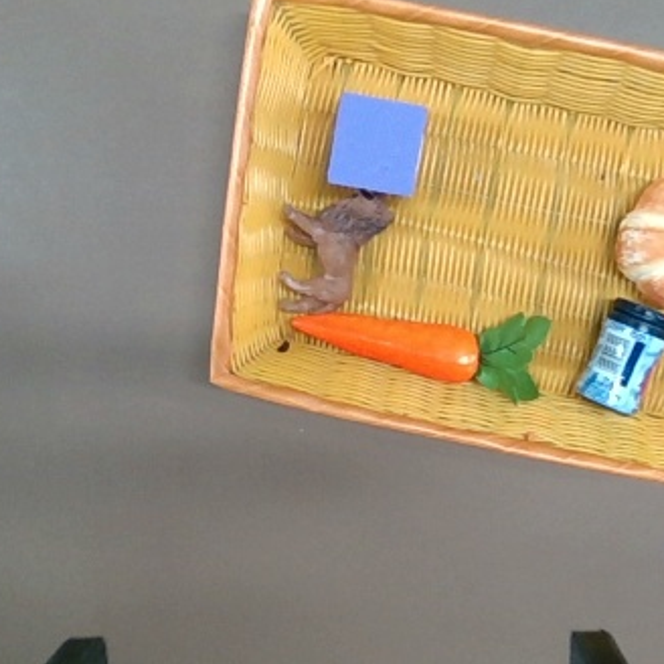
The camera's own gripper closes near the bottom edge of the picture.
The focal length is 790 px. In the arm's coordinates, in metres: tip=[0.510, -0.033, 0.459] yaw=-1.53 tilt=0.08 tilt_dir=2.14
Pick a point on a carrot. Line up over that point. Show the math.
Carrot: at (438, 351)
Going straight down, the gripper lands at: (414, 349)
Offset right in the picture ≈ 0.018 m
Offset up in the picture ≈ -0.001 m
Picture right, in the arm's axes = (cos(yaw), sin(yaw)) = (cos(-1.53), sin(-1.53)) = (0.041, -0.999)
Picture up, in the arm's axes = (-sin(yaw), cos(yaw)) = (0.999, 0.041)
Move = offset right × picture right + offset up × picture up = 0.018 × (0.041, -0.999) + (-0.001) × (0.999, 0.041) = (0.000, -0.018) m
Target = tip + move = (0.510, -0.033) + (0.000, -0.018) = (0.510, -0.051) m
Length of the move = √(0.000² + (-0.018)²) = 0.018 m
Lined up already (within 0.02 m)? 0.018 < 0.02, so yes
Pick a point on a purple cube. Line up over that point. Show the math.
Purple cube: at (379, 134)
Going straight down, the gripper lands at: (414, 349)
Offset right in the picture ≈ -0.020 m
Offset up in the picture ≈ 0.151 m
Picture right, in the arm's axes = (cos(yaw), sin(yaw)) = (cos(-1.53), sin(-1.53)) = (0.041, -0.999)
Picture up, in the arm's axes = (-sin(yaw), cos(yaw)) = (0.999, 0.041)
Move = offset right × picture right + offset up × picture up = -0.020 × (0.041, -0.999) + 0.151 × (0.999, 0.041) = (0.150, 0.026) m
Target = tip + move = (0.510, -0.033) + (0.150, 0.026) = (0.660, -0.007) m
Length of the move = √(0.150² + 0.026²) = 0.152 m
Lined up already (within 0.02 m)? 0.152 ≥ 0.02, so no
